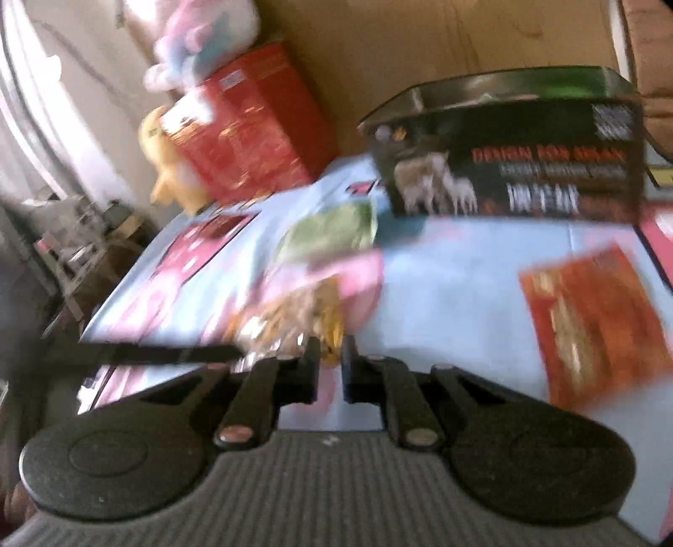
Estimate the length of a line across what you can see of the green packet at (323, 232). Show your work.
Real span ≈ 3.7 cm
Opposite edges: (318, 212), (329, 256)
Apparent span = √((329 − 318)² + (256 − 212)²) = 45 px
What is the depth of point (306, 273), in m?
0.25
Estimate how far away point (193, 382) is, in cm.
7.6
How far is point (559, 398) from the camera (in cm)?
9.1
